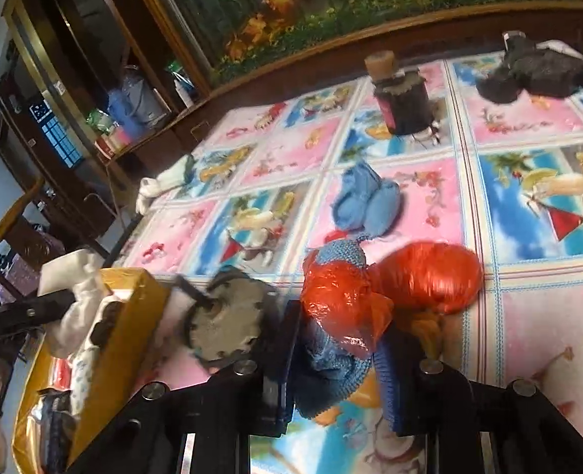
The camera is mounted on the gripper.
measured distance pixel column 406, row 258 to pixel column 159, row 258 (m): 0.299
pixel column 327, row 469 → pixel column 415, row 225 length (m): 0.164
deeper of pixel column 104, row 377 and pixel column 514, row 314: pixel column 104, row 377
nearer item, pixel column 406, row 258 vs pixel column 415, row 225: pixel column 406, row 258
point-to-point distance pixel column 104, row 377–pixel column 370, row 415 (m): 0.222
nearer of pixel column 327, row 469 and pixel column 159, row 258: pixel column 327, row 469
